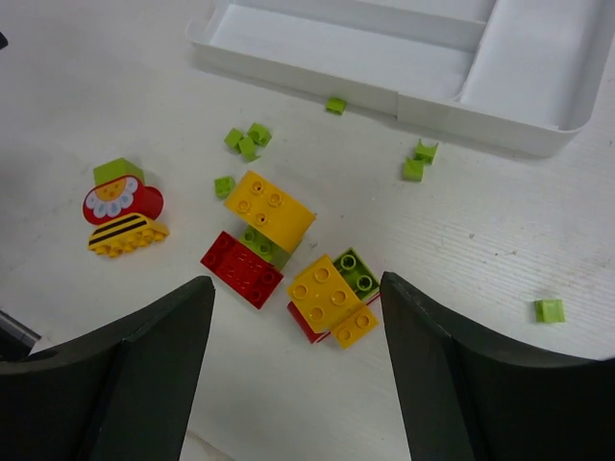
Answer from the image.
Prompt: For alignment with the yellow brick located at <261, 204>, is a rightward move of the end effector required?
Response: no

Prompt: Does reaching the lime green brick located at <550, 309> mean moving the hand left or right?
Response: right

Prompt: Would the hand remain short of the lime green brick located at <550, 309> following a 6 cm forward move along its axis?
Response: no

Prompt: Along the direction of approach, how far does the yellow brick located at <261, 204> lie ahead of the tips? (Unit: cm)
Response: 10.0

